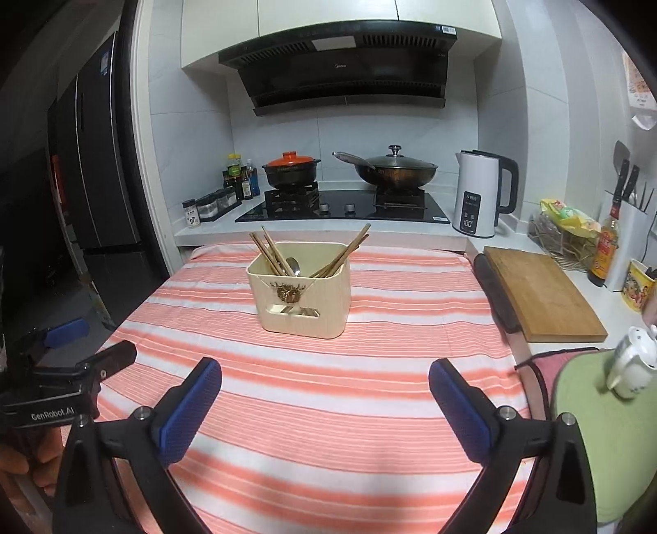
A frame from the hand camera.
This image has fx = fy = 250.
- depth margin the white kettle at <480, 193> over the cream utensil holder at <304, 290> (cm): 17.2
- depth margin point <226, 211> over point <283, 224> (cm): 22.9
- depth margin point <360, 466> over point <200, 378> (cm): 14.6
- depth margin point <274, 89> over point <452, 346> (cm): 48.0
- the metal spoon at <293, 266> camera depth (cm): 50.5
- camera range to point <497, 329> (cm): 38.6
